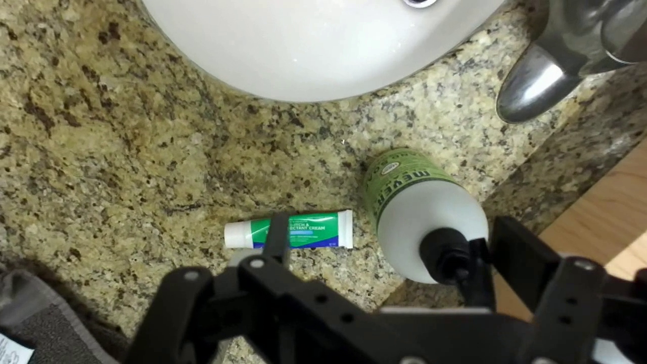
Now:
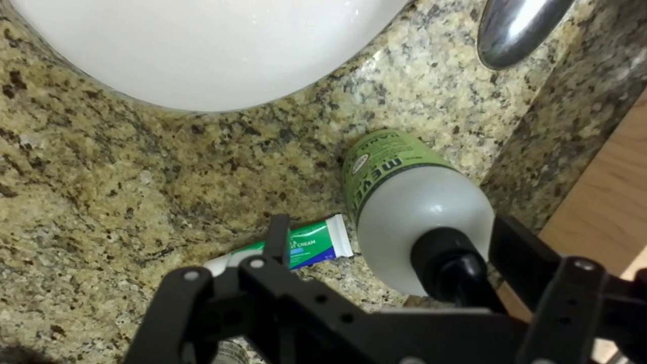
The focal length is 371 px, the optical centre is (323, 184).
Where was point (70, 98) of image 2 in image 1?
[153, 56]
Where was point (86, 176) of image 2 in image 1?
[145, 125]
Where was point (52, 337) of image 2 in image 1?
[68, 259]
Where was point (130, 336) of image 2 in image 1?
[138, 275]
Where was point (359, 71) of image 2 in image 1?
[398, 95]
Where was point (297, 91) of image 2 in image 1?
[343, 98]
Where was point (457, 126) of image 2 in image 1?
[465, 160]
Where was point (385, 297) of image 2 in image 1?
[369, 292]
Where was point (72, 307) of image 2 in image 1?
[95, 236]
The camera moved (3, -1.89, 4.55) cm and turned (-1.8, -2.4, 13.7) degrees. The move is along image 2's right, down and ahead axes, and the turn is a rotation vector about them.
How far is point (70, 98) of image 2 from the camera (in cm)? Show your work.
Same point in image 1: (153, 56)
Lens distortion: small
Without the rotation = (153, 56) rotated by (1.8, 2.4, -13.7) degrees = (143, 87)
Disparity in x = 143 - 70 = 73 px
Pixels from centre = 143 - 323 = -180 px
Depth = (focal length × move right - pixels from centre × move ahead) / disparity = (371 × 3 - (-180) × 4.55) / 73 = (1113 - (-819)) / 73 = 1932 / 73 = 26.5 cm
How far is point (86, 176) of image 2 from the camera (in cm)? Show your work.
Same point in image 1: (145, 125)
Lens distortion: small
Without the rotation = (145, 125) rotated by (1.8, 2.4, -13.7) degrees = (153, 156)
Disparity in x = 153 - 86 = 67 px
Pixels from centre = 153 - 323 = -170 px
Depth = (focal length × move right - pixels from centre × move ahead) / disparity = (371 × 3 - (-170) × 4.55) / 67 = (1113 - (-773.5)) / 67 = 1886.5 / 67 = 28.2 cm
